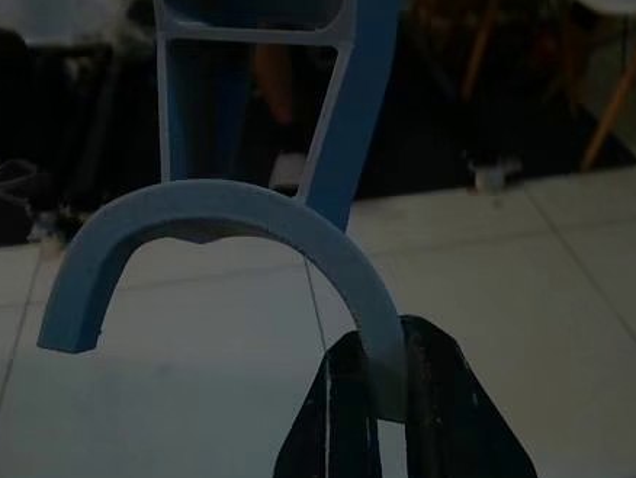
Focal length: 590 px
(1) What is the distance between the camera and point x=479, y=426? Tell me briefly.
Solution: 2.9 inches from the camera.
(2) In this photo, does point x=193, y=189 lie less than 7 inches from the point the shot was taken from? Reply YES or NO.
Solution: YES.
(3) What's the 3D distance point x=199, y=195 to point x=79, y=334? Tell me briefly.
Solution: I get 1.2 inches.
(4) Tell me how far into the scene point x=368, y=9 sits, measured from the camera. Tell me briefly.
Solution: I'd say 4.2 inches.
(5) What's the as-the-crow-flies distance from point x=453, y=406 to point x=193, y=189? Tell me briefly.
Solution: Roughly 1.9 inches.
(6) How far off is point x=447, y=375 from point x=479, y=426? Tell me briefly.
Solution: 0.4 inches
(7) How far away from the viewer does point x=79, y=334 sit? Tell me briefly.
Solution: It's about 3.7 inches away.
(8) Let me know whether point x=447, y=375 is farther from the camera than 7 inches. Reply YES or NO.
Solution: NO.
